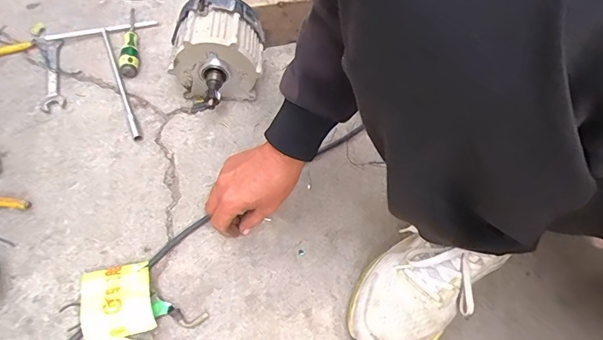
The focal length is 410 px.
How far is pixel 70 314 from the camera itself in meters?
0.457

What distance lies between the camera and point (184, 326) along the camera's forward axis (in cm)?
46.1

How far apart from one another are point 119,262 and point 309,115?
28.9 cm

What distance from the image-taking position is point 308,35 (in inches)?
16.75

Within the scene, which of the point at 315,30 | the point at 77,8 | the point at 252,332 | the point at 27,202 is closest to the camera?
the point at 315,30

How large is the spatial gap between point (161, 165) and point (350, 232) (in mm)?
284

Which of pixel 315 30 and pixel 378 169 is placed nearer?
pixel 315 30

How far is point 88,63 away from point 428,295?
24.99 inches

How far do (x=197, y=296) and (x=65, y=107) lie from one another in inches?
14.63

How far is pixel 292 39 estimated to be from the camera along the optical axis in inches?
29.88

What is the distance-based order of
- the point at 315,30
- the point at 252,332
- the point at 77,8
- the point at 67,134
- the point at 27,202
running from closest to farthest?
1. the point at 315,30
2. the point at 252,332
3. the point at 27,202
4. the point at 67,134
5. the point at 77,8

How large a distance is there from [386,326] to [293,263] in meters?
0.139

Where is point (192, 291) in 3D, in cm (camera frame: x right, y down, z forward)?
(-12.9, 14.4, 48.7)

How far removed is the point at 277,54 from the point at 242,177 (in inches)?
14.72

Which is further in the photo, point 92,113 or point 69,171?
point 92,113

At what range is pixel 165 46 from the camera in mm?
747

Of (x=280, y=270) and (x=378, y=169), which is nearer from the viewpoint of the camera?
(x=280, y=270)

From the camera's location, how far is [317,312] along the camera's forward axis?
19.23 inches

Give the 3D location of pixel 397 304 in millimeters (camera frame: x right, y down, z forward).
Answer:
(105, 146, 448)

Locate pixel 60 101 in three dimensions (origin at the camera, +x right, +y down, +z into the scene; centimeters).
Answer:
(-36.9, -10.5, 63.3)

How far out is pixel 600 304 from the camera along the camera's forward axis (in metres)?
0.520

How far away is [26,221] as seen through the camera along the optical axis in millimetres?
512

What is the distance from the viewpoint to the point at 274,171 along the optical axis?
467 millimetres
